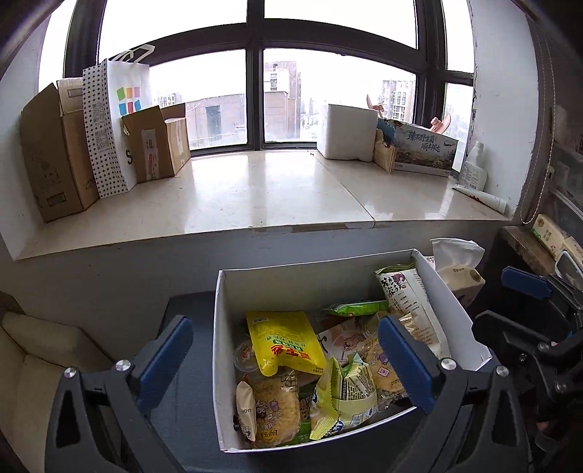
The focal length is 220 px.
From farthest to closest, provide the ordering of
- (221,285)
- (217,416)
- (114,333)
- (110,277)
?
(114,333) > (110,277) > (221,285) > (217,416)

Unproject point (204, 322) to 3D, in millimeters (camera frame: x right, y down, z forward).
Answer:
(-136, 116, 340)

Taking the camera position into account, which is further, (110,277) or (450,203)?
(450,203)

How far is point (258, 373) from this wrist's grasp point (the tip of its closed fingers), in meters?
0.151

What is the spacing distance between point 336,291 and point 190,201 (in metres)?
0.322

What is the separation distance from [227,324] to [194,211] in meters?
0.214

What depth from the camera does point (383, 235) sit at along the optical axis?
0.371 metres

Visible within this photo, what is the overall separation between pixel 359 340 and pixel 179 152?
2.209 ft

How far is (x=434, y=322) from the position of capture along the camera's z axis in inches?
8.64

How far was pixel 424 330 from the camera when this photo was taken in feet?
0.719

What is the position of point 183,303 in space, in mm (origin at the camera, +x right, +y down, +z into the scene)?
(-190, 93, 371)

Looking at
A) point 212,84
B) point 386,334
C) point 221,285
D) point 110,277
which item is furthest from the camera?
point 212,84

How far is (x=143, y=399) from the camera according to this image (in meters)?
0.055

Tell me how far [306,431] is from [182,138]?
0.789 meters

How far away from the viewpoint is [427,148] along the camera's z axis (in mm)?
573

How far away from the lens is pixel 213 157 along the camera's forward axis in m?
0.683

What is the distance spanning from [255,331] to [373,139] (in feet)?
2.135

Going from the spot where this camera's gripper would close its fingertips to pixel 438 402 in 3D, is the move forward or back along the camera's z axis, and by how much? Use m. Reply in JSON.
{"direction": "back", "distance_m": 0.084}

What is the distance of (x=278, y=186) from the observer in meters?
0.460

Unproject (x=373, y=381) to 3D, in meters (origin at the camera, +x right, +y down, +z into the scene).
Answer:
(0.096, 0.144, 0.207)

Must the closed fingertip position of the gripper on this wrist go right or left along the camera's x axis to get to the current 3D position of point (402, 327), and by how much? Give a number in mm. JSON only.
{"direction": "right", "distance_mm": 55}

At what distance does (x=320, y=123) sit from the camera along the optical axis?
25.39 inches

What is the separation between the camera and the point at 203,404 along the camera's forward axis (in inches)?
9.14

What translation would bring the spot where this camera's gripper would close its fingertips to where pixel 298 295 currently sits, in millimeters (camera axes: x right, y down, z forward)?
(16, 25, 179)

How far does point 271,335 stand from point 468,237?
0.502 metres

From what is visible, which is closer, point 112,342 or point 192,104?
point 112,342

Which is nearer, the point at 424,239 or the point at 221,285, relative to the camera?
the point at 221,285
